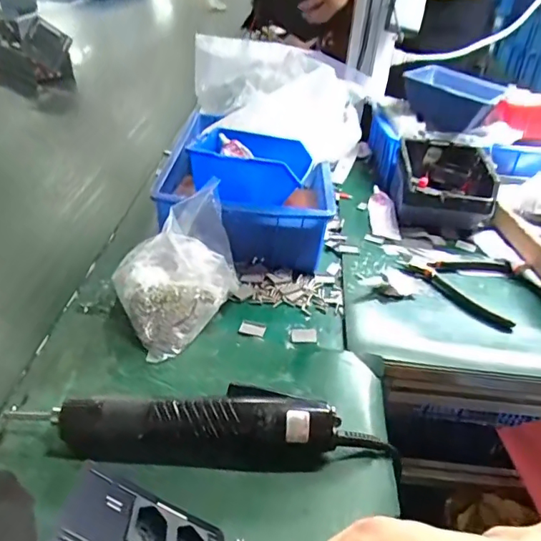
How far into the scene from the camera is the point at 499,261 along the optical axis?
58.8cm

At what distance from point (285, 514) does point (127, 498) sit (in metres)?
0.116

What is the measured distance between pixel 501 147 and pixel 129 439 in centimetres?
63.2

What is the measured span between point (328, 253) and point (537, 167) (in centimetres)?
38.0

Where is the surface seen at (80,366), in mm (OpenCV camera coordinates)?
(-162, 82, 409)

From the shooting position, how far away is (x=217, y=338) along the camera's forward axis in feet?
1.501

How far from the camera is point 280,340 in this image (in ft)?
1.520

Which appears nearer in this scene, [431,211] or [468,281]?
[468,281]

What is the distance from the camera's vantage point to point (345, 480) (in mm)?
350

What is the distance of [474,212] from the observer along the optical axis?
0.624 meters

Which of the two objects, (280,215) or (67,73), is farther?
(67,73)

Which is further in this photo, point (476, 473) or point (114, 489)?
point (476, 473)

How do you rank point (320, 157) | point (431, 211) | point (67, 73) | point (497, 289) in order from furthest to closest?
point (67, 73) > point (320, 157) > point (431, 211) > point (497, 289)

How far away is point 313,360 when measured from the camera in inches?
17.21

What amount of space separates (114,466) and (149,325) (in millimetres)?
127

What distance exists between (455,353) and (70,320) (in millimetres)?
377

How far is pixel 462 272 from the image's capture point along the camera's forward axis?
1.880ft

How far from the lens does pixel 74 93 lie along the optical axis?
40.35 inches

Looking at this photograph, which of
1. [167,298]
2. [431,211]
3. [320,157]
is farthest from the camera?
[320,157]

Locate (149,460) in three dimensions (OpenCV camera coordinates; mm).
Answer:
(-86, 135, 341)

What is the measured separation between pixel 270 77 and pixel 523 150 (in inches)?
15.22

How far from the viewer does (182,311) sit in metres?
0.435

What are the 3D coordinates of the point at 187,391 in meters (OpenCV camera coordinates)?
(-0.070, 0.102, 0.404)
